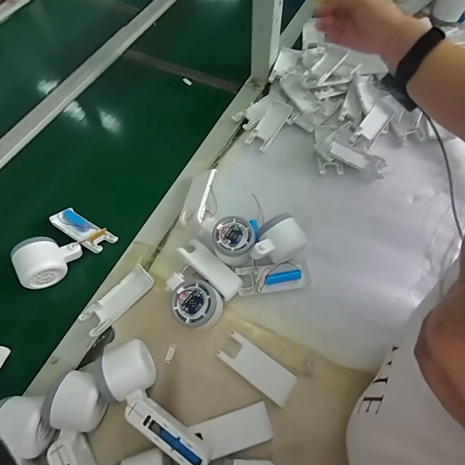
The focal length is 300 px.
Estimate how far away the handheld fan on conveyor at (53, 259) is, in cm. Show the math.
Edges: (22, 286), (105, 227)
True size ~ 15.2 cm
Size in pixels = sqrt((105 - 22)**2 + (286 - 227)**2) = 102 px
Distance = focal length * true size / size in pixels = 300 * 15.2 / 102 = 44.7 cm
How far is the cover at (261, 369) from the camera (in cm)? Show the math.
Edges: (218, 351), (285, 403)
True size ~ 10.9 cm
Size in pixels = sqrt((285 - 218)**2 + (403 - 351)**2) = 85 px
Distance = focal length * true size / size in pixels = 300 * 10.9 / 85 = 38.5 cm
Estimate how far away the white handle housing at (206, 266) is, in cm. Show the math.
Edges: (180, 247), (232, 298)
True size ~ 10.6 cm
Size in pixels = sqrt((232 - 180)**2 + (298 - 247)**2) = 73 px
Distance = focal length * true size / size in pixels = 300 * 10.6 / 73 = 43.6 cm
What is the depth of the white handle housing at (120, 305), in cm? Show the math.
Edges: (88, 332), (152, 278)
True size ~ 11.9 cm
Size in pixels = sqrt((152 - 88)**2 + (332 - 278)**2) = 84 px
Distance = focal length * true size / size in pixels = 300 * 11.9 / 84 = 42.5 cm
